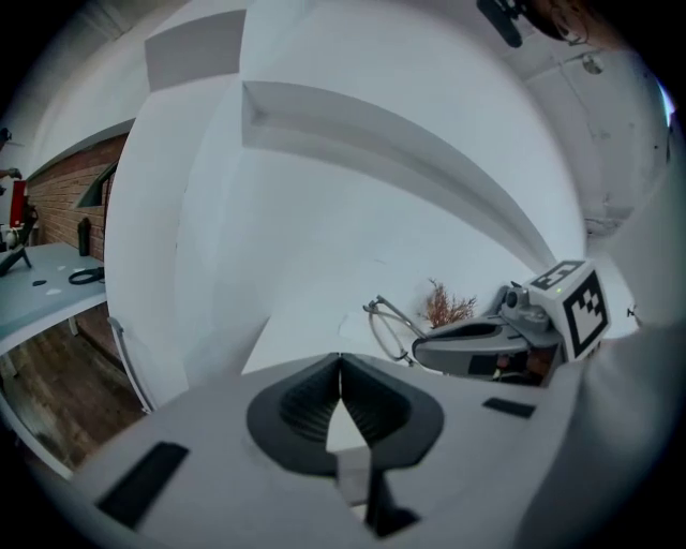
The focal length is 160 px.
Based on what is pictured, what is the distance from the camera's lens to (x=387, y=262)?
0.581m

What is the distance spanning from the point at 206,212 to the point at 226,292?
276 mm

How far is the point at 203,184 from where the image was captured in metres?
0.313

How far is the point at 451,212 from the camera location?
59.1 cm

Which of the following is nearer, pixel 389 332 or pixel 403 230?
pixel 403 230

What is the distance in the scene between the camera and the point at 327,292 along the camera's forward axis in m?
0.565

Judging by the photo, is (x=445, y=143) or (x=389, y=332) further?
(x=389, y=332)

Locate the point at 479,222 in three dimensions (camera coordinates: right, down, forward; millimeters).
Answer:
(666, -253, 630)

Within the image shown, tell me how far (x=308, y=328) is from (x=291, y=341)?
100mm

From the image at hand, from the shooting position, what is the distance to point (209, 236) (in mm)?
406

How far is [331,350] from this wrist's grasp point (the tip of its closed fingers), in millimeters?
383

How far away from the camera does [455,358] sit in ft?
0.372

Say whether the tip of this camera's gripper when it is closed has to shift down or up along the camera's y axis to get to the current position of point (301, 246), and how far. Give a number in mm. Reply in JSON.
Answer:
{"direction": "up", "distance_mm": 146}

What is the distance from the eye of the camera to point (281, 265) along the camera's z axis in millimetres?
519

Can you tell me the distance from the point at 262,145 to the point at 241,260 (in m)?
0.396

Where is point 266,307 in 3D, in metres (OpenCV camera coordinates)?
(-0.271, 0.117, 0.537)

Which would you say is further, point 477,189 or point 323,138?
point 477,189

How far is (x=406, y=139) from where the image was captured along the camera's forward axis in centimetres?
43.4

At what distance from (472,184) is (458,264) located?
0.360m

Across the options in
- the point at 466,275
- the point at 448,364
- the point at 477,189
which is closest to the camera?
the point at 448,364

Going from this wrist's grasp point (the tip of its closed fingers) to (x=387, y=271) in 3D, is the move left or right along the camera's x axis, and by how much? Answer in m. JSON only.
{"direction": "right", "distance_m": 0.158}

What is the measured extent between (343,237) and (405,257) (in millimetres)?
251

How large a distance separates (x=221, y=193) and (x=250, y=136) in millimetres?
227

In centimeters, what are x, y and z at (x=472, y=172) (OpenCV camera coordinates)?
(49.2, -39.0, 45.7)

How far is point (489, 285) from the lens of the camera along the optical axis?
725 mm

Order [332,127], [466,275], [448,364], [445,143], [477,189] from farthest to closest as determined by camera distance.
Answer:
1. [466,275]
2. [477,189]
3. [332,127]
4. [445,143]
5. [448,364]

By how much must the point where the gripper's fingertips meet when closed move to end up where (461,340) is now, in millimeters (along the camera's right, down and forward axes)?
(101, 7, 13)
